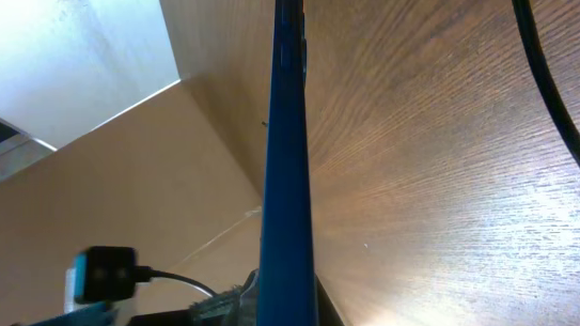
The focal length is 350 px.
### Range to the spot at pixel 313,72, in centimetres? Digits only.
31.0

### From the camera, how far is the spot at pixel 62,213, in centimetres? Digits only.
84.4

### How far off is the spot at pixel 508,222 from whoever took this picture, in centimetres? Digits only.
21.1

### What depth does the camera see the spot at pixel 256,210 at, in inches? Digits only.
36.1

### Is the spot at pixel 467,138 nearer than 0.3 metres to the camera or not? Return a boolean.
True

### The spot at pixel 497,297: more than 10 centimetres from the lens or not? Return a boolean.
True

